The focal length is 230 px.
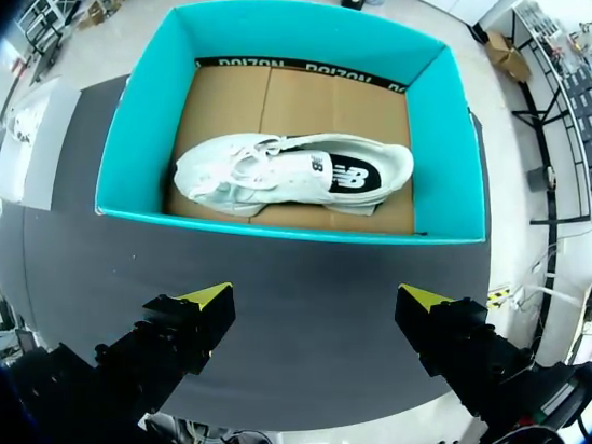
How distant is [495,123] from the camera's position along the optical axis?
123.8cm

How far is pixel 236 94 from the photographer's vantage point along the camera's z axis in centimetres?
32.2

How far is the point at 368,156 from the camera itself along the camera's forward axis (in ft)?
0.891

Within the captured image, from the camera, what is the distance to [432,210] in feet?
0.928

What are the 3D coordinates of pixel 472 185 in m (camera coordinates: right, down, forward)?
(0.202, -0.039, 0.202)

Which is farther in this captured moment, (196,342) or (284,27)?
(284,27)

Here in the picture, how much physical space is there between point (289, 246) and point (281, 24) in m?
0.322

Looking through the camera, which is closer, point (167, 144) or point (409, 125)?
point (167, 144)

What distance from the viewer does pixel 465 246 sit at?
1.148 feet

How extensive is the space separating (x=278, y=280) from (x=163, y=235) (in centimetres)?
19.1

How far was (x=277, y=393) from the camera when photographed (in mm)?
313

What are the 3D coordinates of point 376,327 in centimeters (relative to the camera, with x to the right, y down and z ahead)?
(12.9, 17.5, 33.1)

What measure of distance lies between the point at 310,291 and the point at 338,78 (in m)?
0.355

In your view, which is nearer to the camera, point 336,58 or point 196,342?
point 196,342

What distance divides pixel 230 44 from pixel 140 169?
0.770 ft

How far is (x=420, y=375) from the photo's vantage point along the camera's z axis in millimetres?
335

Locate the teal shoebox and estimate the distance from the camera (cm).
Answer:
(294,29), 23.7 cm

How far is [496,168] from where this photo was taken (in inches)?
47.70
